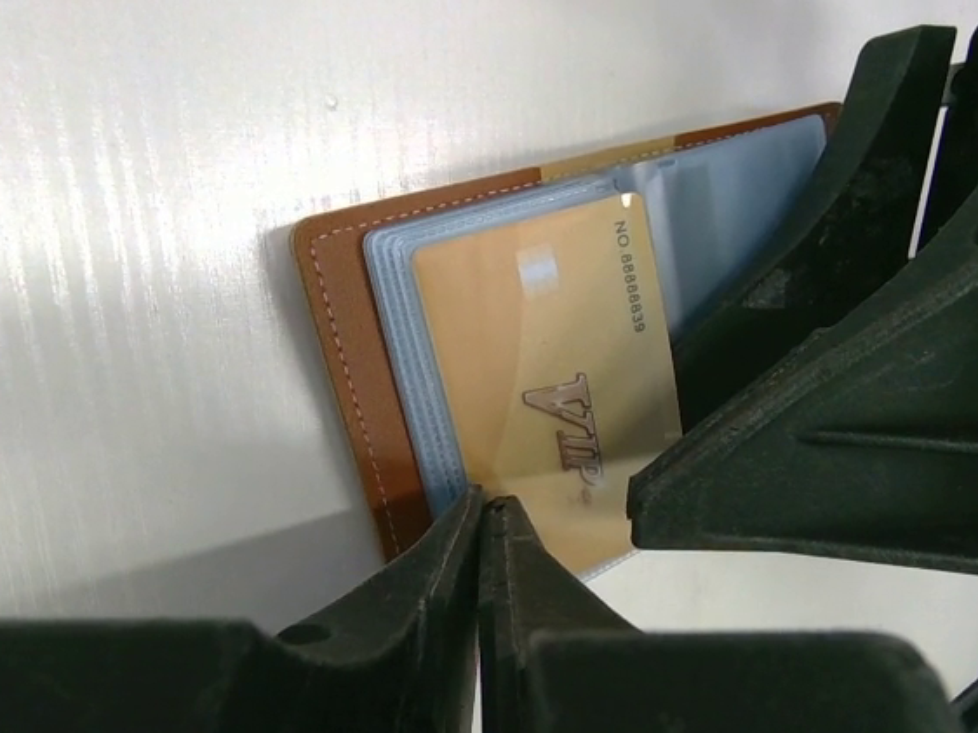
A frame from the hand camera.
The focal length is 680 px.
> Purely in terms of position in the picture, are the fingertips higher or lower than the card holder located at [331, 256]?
lower
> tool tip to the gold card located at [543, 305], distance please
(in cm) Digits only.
4.7
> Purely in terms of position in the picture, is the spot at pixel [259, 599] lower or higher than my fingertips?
lower
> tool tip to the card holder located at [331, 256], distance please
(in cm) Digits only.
6.1
